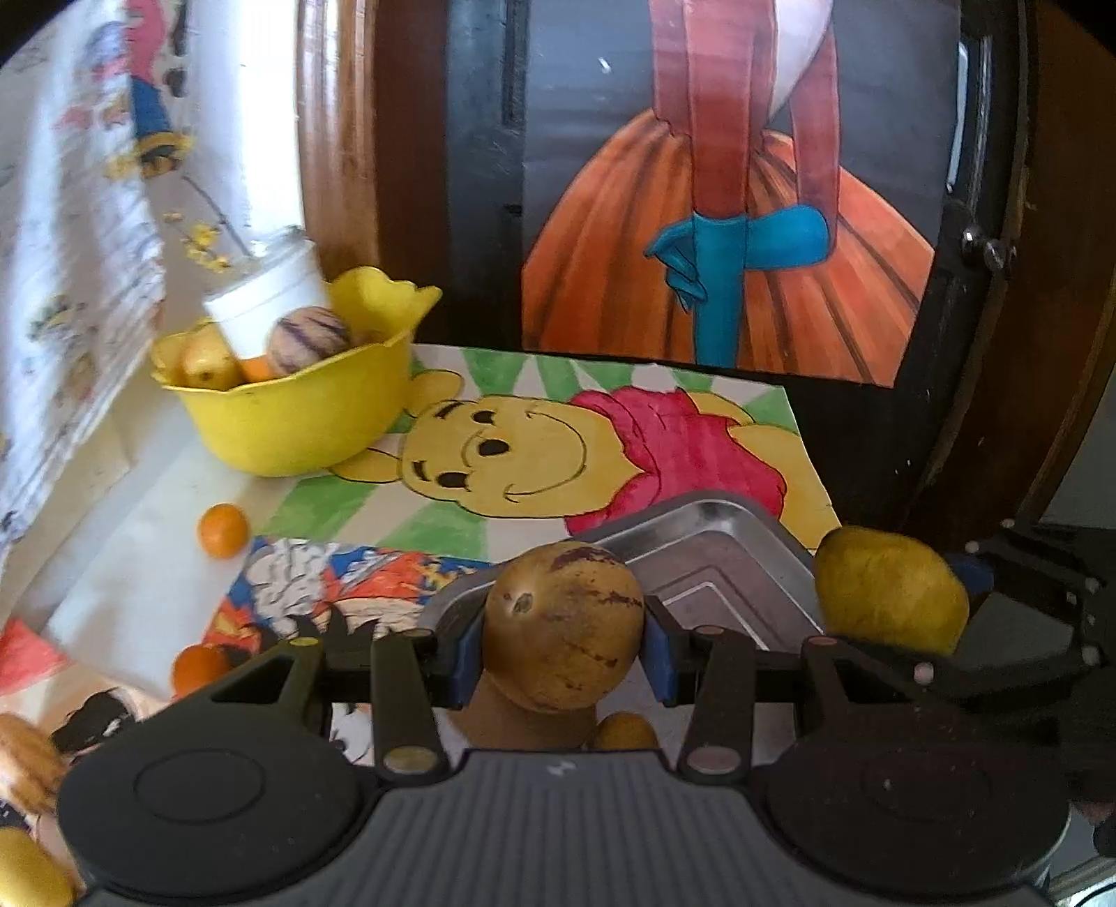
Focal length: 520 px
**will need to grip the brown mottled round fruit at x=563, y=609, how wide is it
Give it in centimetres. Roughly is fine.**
approximately 4 centimetres

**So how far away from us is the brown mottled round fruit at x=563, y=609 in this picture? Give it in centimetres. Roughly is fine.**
approximately 12 centimetres

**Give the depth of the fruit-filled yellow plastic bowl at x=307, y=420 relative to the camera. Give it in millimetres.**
approximately 285 millimetres

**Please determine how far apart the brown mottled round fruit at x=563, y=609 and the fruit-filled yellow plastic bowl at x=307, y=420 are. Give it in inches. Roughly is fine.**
approximately 9 inches

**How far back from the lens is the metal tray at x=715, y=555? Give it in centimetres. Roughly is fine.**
approximately 28 centimetres

